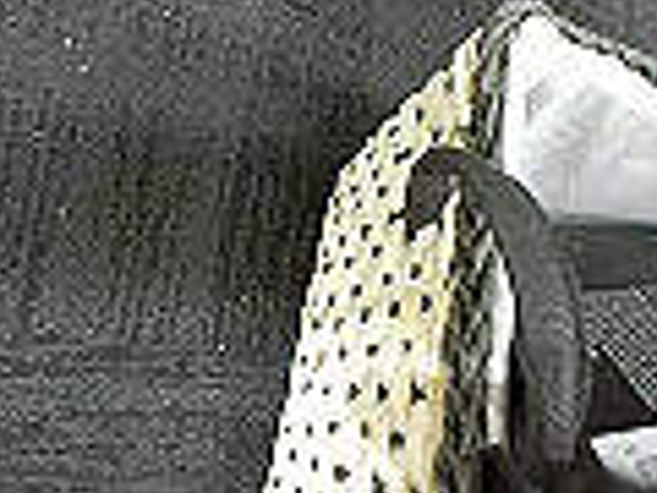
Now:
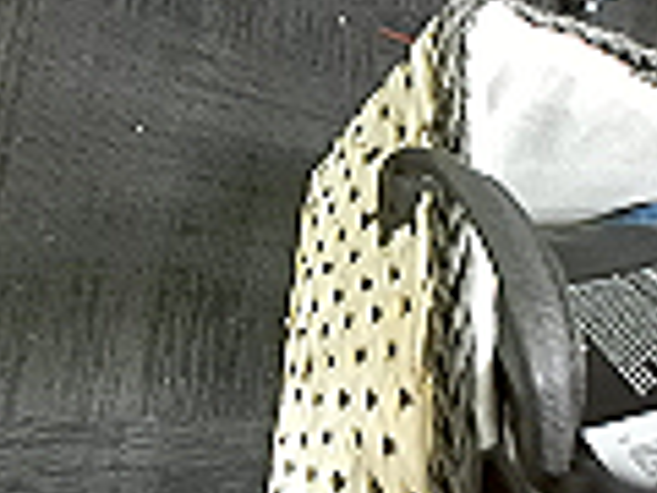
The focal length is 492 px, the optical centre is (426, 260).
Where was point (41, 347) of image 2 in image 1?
[69, 233]
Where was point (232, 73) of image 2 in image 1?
out of view
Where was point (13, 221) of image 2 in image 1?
[28, 32]
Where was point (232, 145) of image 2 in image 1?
out of view
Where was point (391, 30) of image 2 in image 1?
out of view
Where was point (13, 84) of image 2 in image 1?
out of view
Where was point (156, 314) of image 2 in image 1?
[234, 202]
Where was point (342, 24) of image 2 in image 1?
out of view
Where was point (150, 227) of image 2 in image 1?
[229, 70]
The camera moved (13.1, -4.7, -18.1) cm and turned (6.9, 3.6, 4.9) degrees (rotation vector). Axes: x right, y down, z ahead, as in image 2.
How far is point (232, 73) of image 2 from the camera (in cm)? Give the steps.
In image 1: out of view, so can't triangulate
Depth by eye ≈ 62.7 cm
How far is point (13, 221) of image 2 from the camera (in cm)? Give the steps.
In image 1: (28, 32)
Lens distortion: small
With the camera's turn undone = (28, 32) rotated by (-6.9, -3.6, -4.9) degrees = (-23, 126)
Parallax in y = 126 - 221 = -95 px
Pixels from centre = 126 - 260 = -134 px
Depth = (focal length * move down - pixels from centre * move ahead) / parallax = (492 * (-4.7) - (-134) * (-18.1)) / (-95) = (-2312.4 - 2425.4) / (-95) = -4737.8 / (-95) = 49.9 cm
